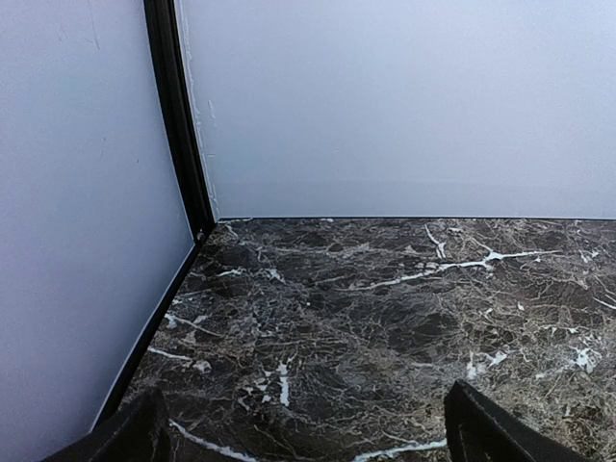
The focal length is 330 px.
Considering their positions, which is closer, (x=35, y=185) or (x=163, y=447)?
(x=163, y=447)

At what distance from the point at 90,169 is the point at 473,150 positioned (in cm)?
45.3

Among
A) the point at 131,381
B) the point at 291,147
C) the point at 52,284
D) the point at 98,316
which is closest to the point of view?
the point at 52,284

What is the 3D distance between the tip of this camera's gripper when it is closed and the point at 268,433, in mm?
140

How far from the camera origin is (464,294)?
297 millimetres

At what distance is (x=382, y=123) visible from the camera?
0.398 metres

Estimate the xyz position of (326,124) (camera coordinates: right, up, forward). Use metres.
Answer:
(0.034, 0.138, 0.409)

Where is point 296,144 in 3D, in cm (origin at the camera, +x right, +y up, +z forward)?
(-0.4, 11.6, 42.9)

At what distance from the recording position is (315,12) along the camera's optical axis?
33.5 cm

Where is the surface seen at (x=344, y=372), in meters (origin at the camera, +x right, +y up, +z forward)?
(0.034, -0.109, 0.241)

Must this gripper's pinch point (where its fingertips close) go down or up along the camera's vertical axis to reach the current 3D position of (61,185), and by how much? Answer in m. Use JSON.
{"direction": "up", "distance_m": 0.093}

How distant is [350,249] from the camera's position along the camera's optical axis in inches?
14.88

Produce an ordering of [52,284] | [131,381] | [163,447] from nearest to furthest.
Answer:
[163,447], [52,284], [131,381]

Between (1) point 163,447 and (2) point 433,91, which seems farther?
(2) point 433,91

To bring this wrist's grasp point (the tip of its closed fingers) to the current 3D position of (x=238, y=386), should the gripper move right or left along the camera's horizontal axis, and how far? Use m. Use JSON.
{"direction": "left", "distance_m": 0.051}

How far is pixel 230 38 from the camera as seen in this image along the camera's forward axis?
36.2 cm

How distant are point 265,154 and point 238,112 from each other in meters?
0.069

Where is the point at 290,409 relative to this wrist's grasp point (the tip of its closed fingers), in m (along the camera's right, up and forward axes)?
(-0.010, -0.074, 0.124)

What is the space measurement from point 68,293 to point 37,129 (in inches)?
5.40

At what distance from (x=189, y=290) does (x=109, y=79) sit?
0.241m

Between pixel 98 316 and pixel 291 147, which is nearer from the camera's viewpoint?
pixel 98 316

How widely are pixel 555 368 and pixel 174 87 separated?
515 mm

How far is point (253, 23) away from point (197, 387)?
398 mm

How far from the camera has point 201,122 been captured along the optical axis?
1.399 ft

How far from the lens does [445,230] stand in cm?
39.4

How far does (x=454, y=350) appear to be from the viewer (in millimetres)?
243

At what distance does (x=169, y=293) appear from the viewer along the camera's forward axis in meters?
0.359
